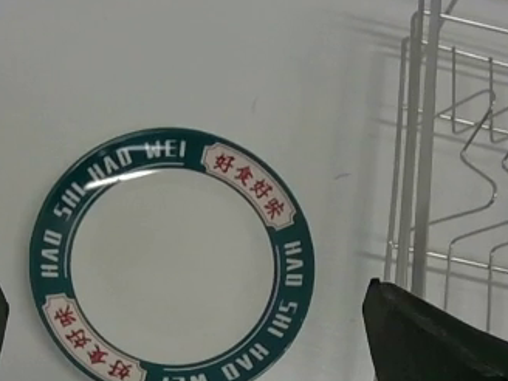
the green-rimmed plate near (x=174, y=262) forward separation from the jaw tips along the tool axis (inches) = 6.1
lateral correction for the green-rimmed plate near (x=174, y=262) = left
